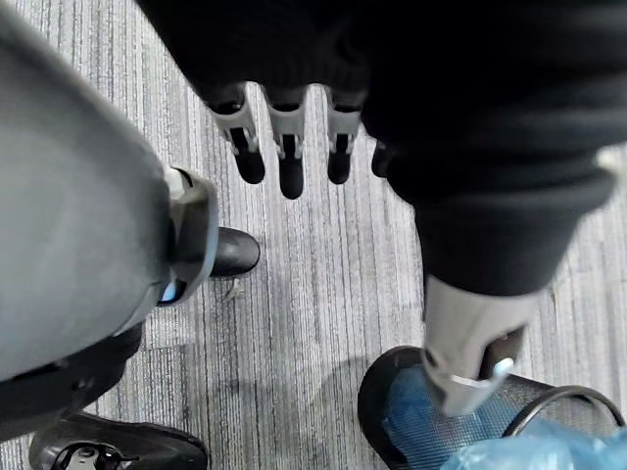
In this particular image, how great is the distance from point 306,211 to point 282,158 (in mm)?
305

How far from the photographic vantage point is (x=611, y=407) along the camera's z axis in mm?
273

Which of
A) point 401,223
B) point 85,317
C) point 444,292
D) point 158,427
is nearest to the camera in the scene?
point 444,292

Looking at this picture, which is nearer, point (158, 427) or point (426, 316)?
point (426, 316)

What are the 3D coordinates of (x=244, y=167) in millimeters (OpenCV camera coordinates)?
(-43, -40, 160)

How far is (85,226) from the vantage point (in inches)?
2.91

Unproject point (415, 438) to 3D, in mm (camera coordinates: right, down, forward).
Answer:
(103, 221, 333)

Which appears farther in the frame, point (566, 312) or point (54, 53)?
point (566, 312)

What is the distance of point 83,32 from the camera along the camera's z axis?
1.282ft

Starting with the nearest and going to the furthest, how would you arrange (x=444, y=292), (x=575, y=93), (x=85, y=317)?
(x=575, y=93) < (x=444, y=292) < (x=85, y=317)

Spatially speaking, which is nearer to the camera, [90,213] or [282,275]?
[90,213]

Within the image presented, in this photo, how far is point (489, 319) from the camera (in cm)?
5.7

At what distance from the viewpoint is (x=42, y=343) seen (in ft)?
0.234

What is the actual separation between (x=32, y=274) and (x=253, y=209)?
1.262 ft

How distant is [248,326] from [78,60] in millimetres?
422

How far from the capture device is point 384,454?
1.317ft

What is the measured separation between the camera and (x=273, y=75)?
0.062 meters

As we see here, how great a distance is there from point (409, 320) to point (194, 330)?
344mm

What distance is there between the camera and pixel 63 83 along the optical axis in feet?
0.219

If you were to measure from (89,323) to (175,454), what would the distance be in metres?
0.395

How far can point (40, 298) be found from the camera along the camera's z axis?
67mm

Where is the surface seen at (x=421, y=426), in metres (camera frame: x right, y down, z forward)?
(0.110, 0.209, 0.335)

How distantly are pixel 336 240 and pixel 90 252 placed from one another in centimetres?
41.3
